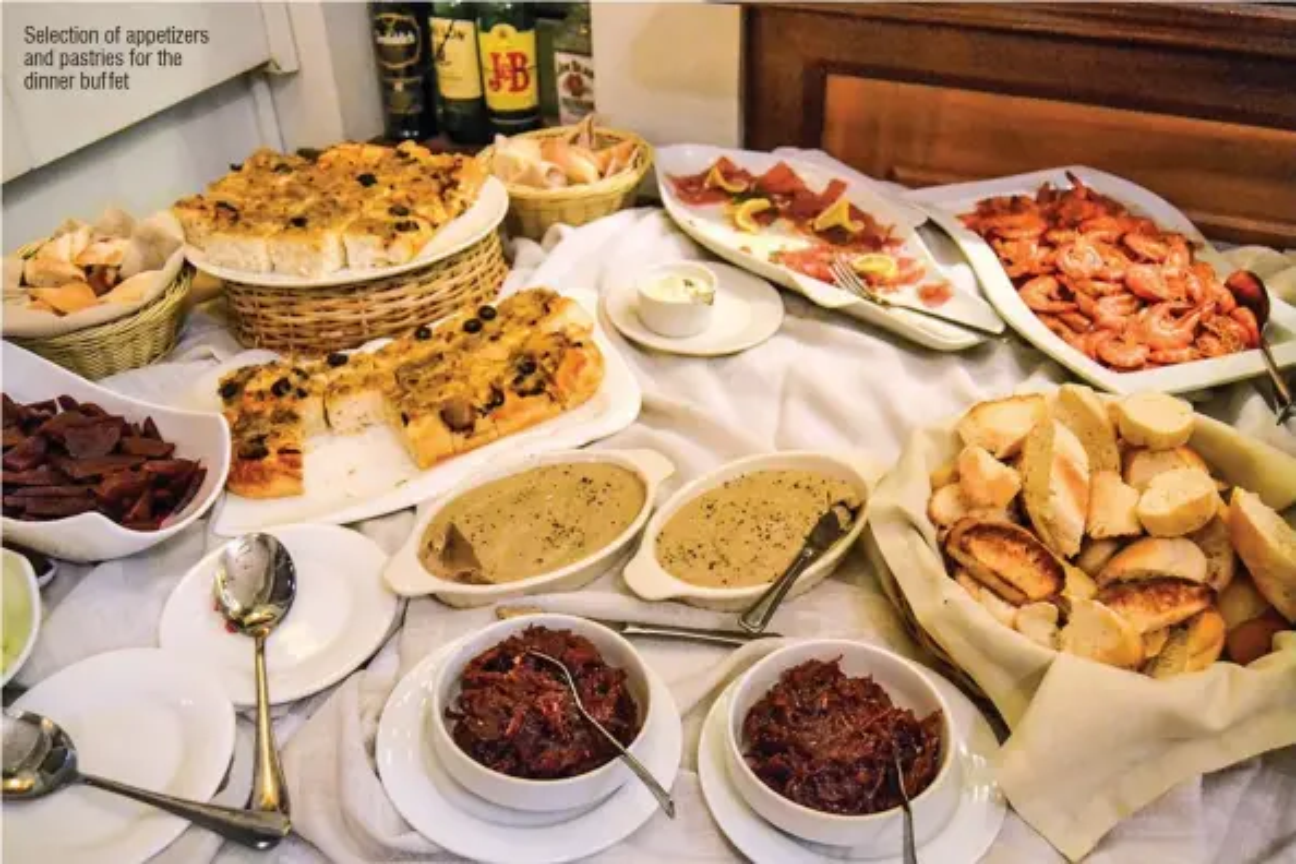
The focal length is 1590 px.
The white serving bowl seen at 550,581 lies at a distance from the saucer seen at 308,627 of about 168 mm.
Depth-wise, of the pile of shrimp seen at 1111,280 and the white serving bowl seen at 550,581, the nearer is the white serving bowl.
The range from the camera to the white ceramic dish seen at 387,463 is 1235 mm.
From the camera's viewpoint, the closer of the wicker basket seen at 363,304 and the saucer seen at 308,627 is the saucer.
